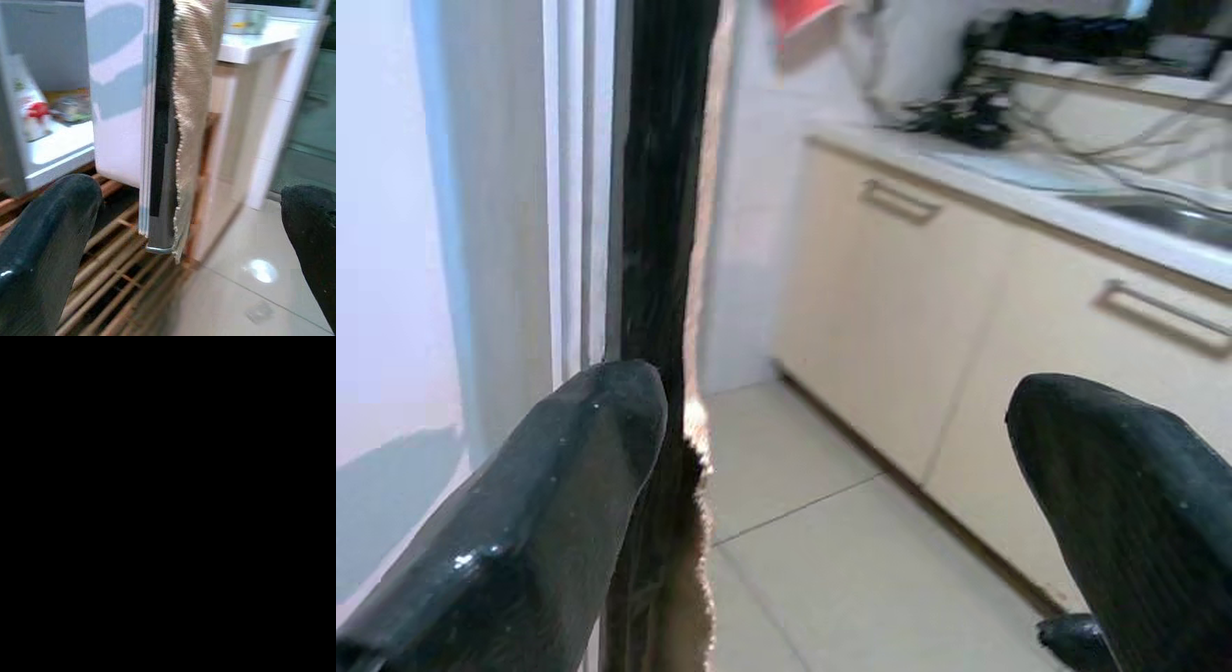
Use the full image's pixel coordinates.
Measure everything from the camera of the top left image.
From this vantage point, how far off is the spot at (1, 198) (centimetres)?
40.1 centimetres
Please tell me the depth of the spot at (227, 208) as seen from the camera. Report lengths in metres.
1.088 metres
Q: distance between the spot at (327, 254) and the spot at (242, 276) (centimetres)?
105.9 centimetres
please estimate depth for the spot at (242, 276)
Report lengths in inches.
40.9 inches
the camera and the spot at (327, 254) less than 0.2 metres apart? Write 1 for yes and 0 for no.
1
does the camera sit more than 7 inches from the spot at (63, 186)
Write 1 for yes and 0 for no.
0
